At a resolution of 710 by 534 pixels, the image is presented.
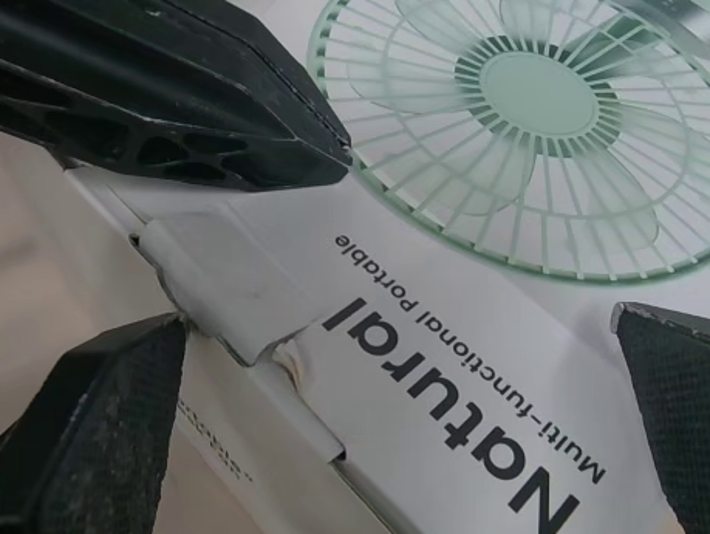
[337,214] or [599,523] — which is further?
[337,214]

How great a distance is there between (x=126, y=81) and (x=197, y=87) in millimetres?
11

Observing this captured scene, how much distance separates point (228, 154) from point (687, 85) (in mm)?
124

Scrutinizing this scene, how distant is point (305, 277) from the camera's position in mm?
108

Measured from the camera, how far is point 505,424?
0.316 ft

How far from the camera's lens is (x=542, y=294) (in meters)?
0.11

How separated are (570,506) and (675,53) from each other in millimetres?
133

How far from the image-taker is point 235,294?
0.330 ft

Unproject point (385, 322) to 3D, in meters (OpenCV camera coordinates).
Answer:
(0.005, 0.010, 0.105)

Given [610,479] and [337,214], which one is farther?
[337,214]

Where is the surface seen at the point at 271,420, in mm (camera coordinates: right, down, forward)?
(-14, 25, 98)

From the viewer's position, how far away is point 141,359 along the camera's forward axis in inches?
3.25

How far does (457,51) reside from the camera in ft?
0.49

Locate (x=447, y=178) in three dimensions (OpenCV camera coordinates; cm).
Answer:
(1.9, -1.8, 12.7)

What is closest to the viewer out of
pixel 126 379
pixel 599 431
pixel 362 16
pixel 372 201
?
pixel 126 379

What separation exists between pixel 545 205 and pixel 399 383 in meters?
0.05

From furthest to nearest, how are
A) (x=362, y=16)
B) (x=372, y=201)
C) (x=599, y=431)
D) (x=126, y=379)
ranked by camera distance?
(x=362, y=16), (x=372, y=201), (x=599, y=431), (x=126, y=379)

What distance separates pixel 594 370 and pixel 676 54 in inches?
4.25

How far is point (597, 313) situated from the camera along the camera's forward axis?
0.369 ft

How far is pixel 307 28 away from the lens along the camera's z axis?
0.473 ft

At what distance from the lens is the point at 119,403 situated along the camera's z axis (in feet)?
0.24

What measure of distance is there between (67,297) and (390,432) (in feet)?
0.49
